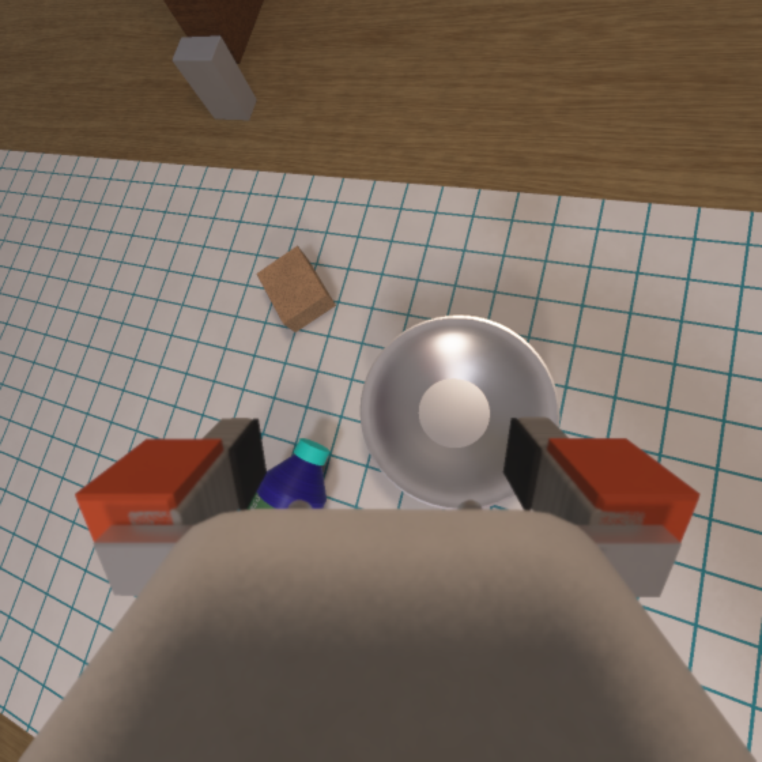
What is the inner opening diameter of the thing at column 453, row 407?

0.156 m.

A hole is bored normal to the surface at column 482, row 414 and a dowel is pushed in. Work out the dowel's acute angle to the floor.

89°.

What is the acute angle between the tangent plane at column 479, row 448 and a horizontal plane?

27°.

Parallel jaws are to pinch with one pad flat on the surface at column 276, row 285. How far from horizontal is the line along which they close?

90°.

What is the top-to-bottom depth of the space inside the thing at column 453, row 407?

0.041 m.

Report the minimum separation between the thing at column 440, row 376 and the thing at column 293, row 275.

0.089 m.

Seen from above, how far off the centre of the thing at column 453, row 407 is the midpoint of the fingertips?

0.039 m.

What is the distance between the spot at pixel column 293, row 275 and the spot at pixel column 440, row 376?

0.183 m.

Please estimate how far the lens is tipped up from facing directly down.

16°.

